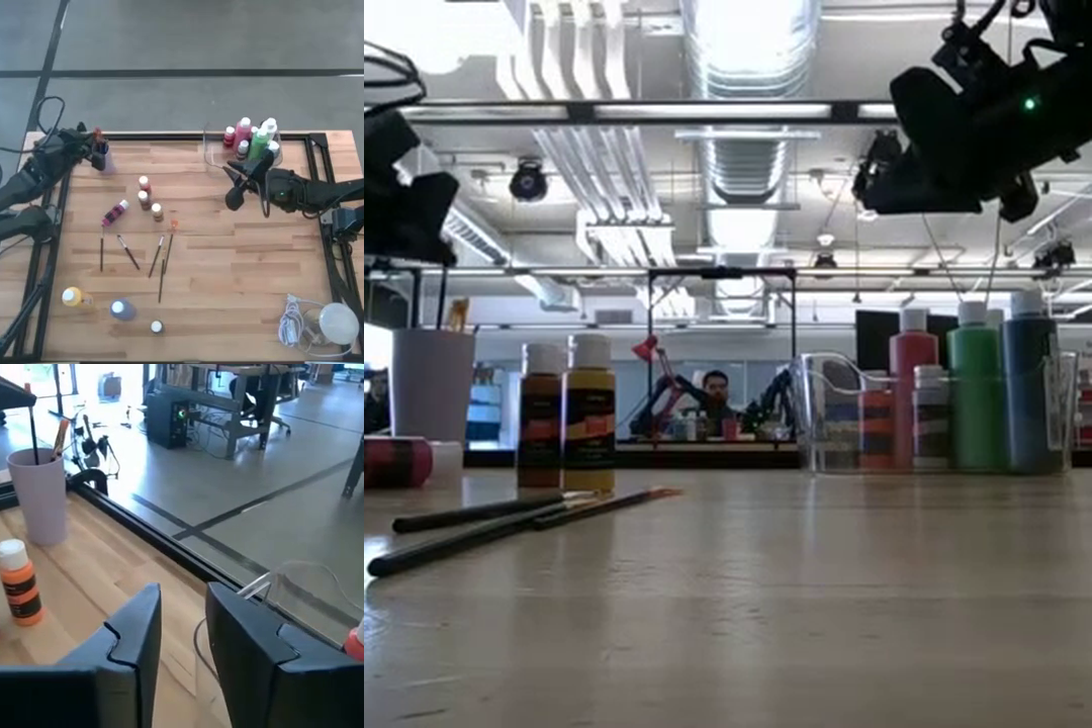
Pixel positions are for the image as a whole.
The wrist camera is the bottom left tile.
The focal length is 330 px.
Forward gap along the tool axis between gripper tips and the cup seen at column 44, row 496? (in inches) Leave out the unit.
14.2

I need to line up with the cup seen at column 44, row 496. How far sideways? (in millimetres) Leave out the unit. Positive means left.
173

